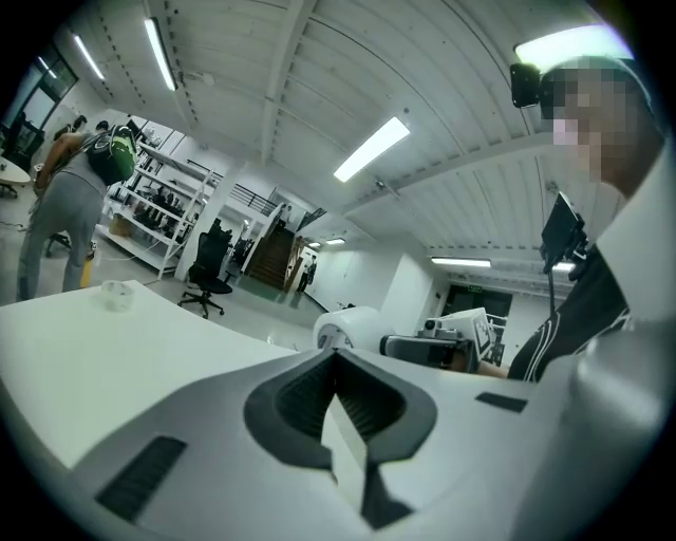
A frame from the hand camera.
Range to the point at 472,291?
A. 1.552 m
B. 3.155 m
B.
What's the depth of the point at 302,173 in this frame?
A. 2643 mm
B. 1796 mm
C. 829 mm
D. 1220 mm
A.
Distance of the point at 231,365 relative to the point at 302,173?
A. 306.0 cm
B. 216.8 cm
A.
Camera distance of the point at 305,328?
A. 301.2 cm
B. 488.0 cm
A.
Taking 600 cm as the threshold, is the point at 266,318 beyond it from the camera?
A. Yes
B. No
B.
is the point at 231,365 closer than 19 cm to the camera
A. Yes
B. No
B.
